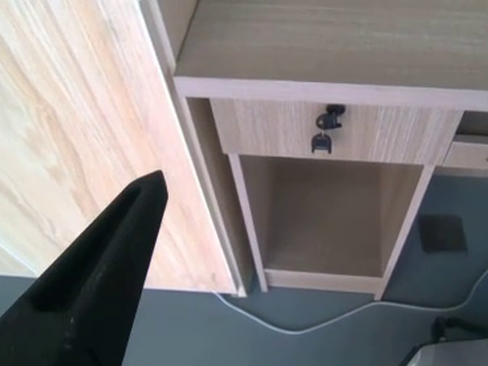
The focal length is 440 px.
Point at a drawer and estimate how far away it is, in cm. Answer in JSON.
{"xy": [268, 127], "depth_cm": 55.0}
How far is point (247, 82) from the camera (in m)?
0.470
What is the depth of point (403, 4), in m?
0.532
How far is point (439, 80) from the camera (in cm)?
46.6
